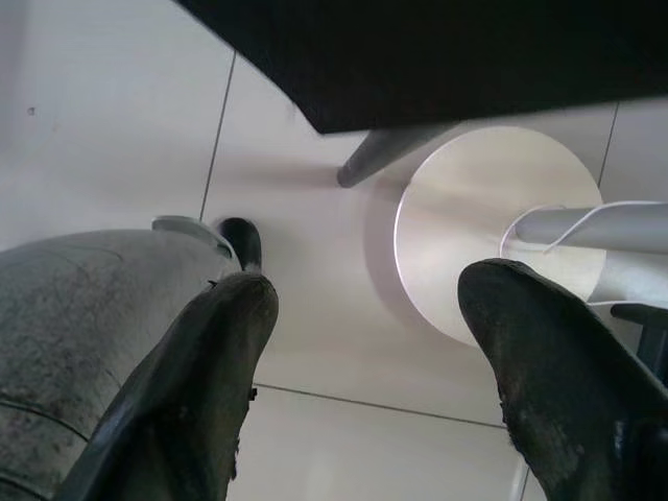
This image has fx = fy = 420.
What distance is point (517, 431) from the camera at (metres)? 0.077 metres
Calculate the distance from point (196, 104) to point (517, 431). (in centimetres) 62.7 centimetres
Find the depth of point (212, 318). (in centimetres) 7.4 centimetres
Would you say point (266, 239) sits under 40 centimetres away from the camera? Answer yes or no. No
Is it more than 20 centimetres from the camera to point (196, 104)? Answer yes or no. Yes
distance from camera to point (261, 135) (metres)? 0.628 metres
